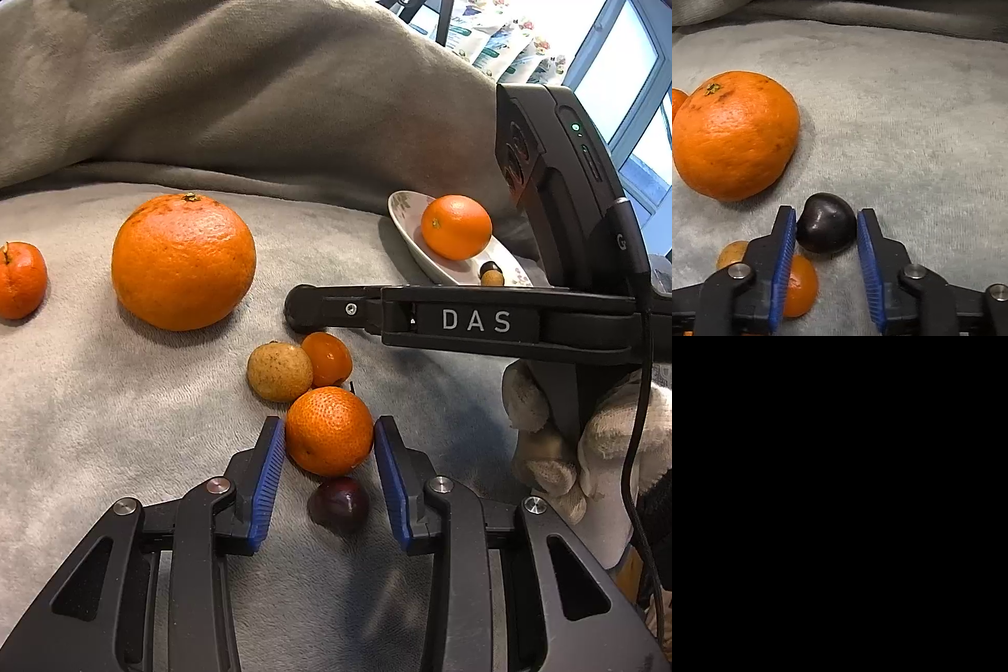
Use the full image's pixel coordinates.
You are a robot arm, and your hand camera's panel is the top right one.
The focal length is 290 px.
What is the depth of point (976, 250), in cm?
10.3
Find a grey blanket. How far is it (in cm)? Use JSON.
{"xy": [915, 110], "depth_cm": 14.8}
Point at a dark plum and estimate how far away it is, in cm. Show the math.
Location: (826, 230)
Edge pixels: (816, 254), (841, 197)
Span in pixels = √((841 − 816)² + (254 − 197)²) = 62 px
Physical span ≈ 2.7 cm
Depth = focal length × physical span / span in pixels = 290 × 2.7 / 62 = 12.6 cm
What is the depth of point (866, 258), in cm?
9.6
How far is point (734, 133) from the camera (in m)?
0.126
